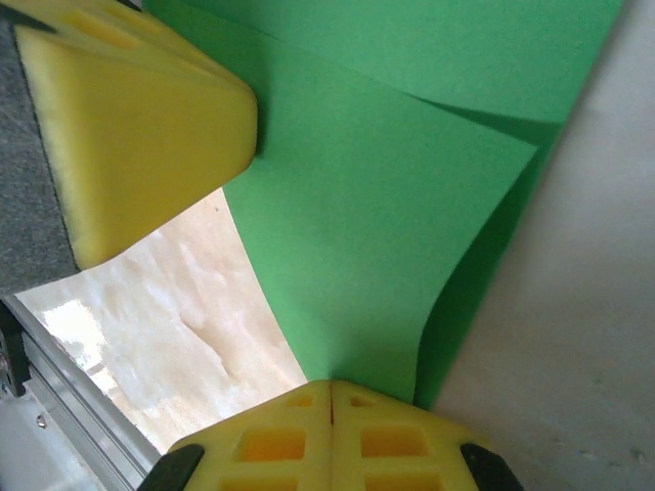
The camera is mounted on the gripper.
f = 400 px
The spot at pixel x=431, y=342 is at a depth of 74 millimeters.
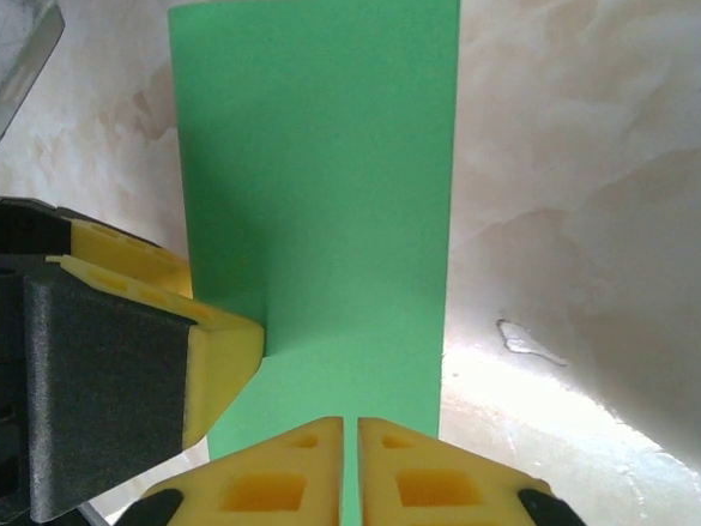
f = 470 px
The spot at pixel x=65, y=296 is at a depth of 100 millimeters.
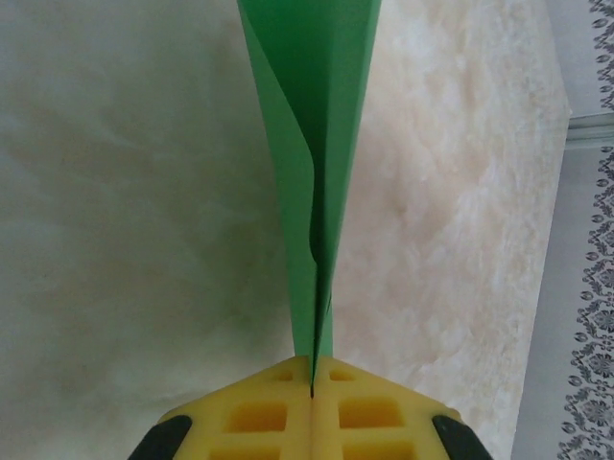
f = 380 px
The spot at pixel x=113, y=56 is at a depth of 104 millimeters.
